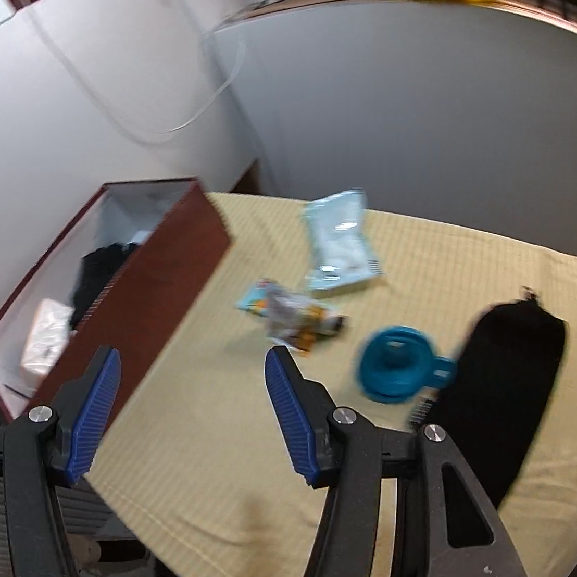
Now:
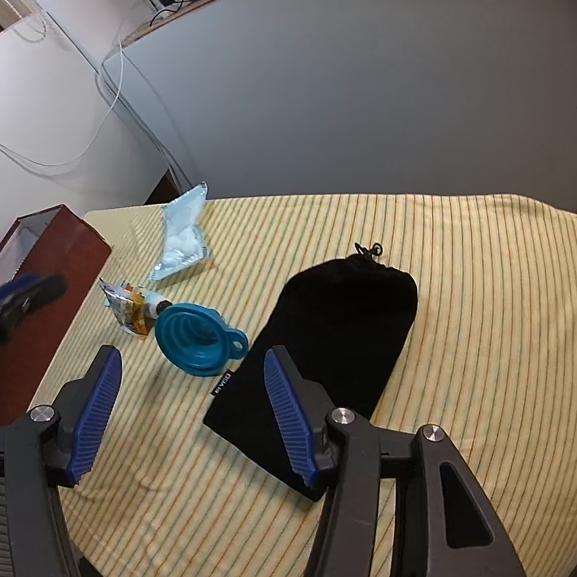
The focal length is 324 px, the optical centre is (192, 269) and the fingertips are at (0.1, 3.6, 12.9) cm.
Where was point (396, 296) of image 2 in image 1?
[560, 340]
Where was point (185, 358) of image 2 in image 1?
[377, 383]
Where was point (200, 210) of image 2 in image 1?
[357, 219]
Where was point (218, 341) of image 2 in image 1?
[420, 368]
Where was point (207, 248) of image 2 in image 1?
[374, 263]
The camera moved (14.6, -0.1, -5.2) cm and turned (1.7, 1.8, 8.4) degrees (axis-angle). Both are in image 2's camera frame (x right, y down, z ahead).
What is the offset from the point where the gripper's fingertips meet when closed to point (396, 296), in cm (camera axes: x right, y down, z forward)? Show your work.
In image 1: (560, 340)
Lens distortion: too large to triangulate
Depth ≈ 17.0 cm
Right of the camera ≈ 12.5 cm
Down from the camera ≈ 1.7 cm
From the fingertips = (right, down, depth) - fingertips = (12.5, 1.7, 17.0) - (0.1, 3.6, 12.9) = (12.4, -1.9, 4.1) cm
Between the fingers? no
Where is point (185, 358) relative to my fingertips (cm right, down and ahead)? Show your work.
In image 1: (377, 383)
Lens distortion: too large to triangulate
Depth ≈ 25.6 cm
Right of the camera ≈ -0.6 cm
Down from the camera ≈ 7.2 cm
From the fingertips = (right, down, depth) - fingertips = (-0.6, 7.2, 25.6) - (0.1, 3.6, 12.9) = (-0.7, 3.6, 12.7) cm
Between the fingers? no
